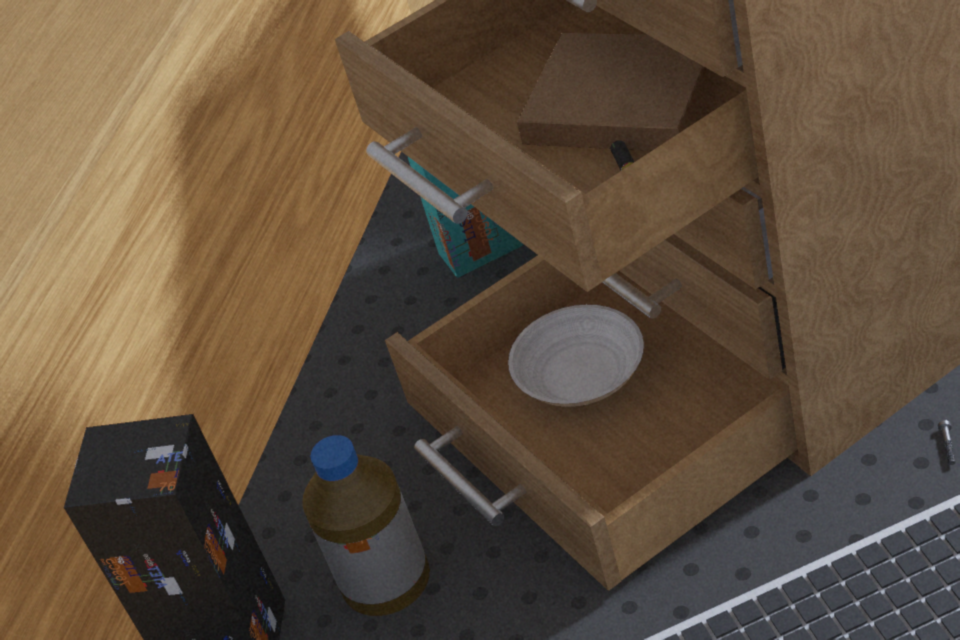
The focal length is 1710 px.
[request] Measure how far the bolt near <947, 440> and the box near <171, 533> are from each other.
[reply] about 0.55 m
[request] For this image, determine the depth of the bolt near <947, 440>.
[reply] about 1.23 m
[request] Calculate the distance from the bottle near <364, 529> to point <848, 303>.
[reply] about 0.37 m
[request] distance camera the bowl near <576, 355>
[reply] about 1.36 m
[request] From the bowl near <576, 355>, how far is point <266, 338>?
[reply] about 0.58 m
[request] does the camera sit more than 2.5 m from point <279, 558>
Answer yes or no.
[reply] no
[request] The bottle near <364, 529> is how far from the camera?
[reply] about 1.18 m
